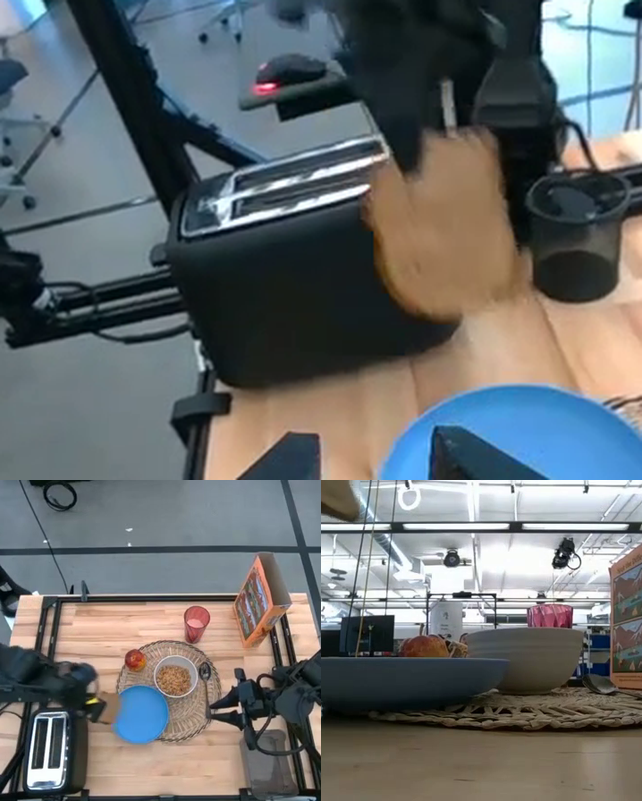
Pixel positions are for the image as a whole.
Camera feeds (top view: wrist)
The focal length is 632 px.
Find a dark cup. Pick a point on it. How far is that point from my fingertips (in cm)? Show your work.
Where the fingertips would meet: pixel (382, 443), depth ≈ 10.9 cm
Dark cup: pixel (575, 230), depth ≈ 57.2 cm
Ahead = object depth - fingertip depth = 57.2 - 10.9 = 46.3 cm
Right of the fingertips ≈ 22.0 cm
Down from the fingertips ≈ -11.5 cm
Distance = sqrt(ahead^2 + right^2 + down^2) = sqrt(46.3^2 + 22.0^2 + (-11.5)^2) = 52.5 cm
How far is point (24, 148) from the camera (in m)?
3.762
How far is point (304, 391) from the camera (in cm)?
61.1
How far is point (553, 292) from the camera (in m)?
0.619
